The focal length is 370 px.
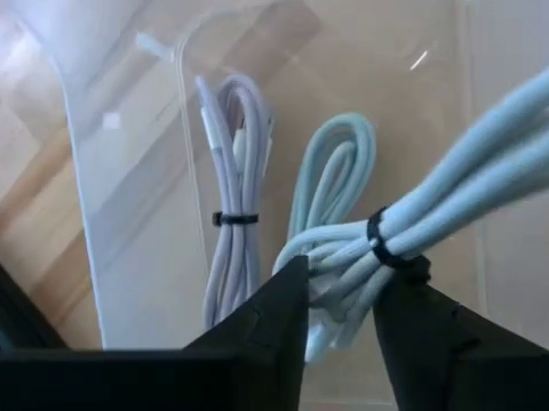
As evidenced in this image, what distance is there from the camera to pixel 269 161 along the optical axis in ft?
0.564

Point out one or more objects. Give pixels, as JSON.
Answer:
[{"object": "black tie", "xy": [378, 242]}]

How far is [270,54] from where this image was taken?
172mm

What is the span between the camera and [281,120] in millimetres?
171

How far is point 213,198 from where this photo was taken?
0.582 ft

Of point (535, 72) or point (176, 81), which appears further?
point (176, 81)

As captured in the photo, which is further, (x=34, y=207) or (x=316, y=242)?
(x=34, y=207)

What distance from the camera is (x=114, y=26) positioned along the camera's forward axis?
18.9 cm

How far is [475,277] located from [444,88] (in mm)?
84

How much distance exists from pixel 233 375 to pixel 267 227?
0.134 metres

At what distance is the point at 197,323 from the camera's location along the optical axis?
0.593 feet

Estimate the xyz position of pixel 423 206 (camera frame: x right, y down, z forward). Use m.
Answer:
(0.033, 0.000, 0.078)

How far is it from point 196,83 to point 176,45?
0.072ft

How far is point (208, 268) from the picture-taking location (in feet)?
0.584

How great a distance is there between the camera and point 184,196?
181 mm

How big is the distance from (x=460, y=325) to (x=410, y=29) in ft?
0.460

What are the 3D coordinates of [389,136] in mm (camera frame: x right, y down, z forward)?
(51, -30, 160)
